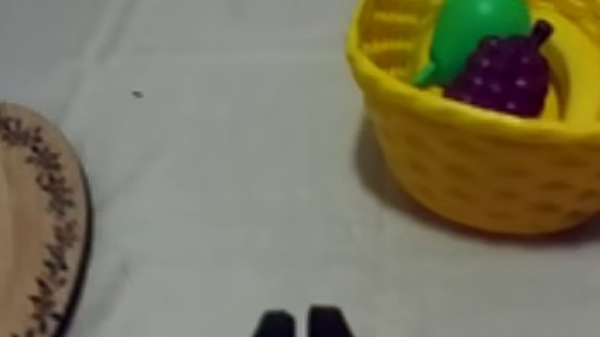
From the viewpoint, point <127, 40> is farther than point <482, 331> by approximately 193 millimetres.
